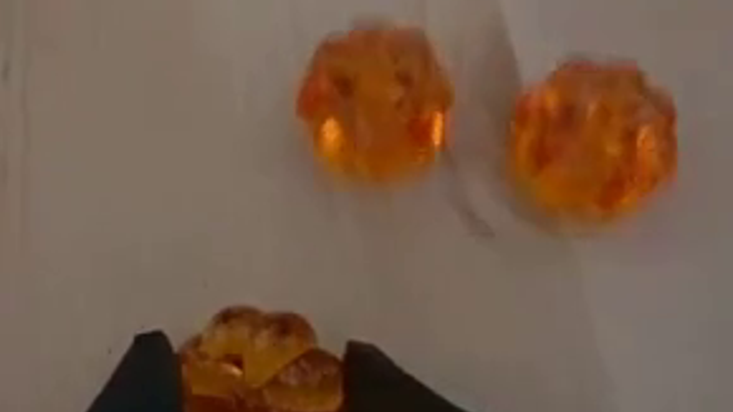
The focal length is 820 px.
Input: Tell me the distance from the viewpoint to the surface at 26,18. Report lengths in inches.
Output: 5.4
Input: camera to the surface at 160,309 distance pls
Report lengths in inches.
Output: 4.7
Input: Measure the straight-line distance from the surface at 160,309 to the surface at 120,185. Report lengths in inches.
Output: 0.9
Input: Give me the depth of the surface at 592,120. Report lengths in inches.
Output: 4.8
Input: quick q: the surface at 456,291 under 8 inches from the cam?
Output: Yes.
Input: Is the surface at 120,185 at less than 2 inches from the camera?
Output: No.
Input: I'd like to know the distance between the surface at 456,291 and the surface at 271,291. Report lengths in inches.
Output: 1.1
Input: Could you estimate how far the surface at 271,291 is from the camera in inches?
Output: 4.7
